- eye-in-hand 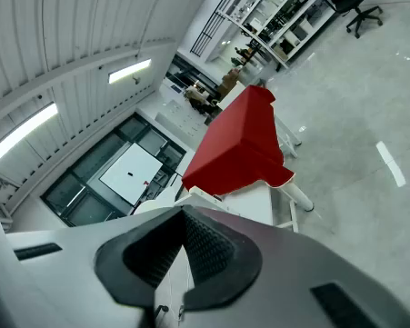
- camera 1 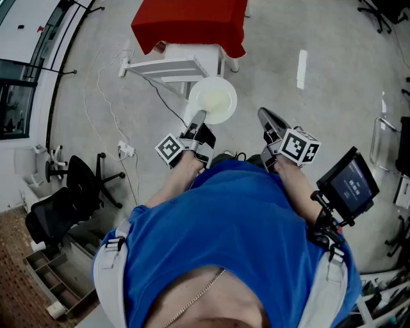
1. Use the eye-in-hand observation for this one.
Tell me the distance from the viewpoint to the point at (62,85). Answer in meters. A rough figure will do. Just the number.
1.0
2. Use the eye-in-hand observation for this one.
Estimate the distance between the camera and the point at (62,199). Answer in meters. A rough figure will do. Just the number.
1.7
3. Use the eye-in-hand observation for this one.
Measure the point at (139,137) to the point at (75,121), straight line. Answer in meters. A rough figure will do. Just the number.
1.4
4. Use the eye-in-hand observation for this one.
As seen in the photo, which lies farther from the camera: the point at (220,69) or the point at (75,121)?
point at (220,69)
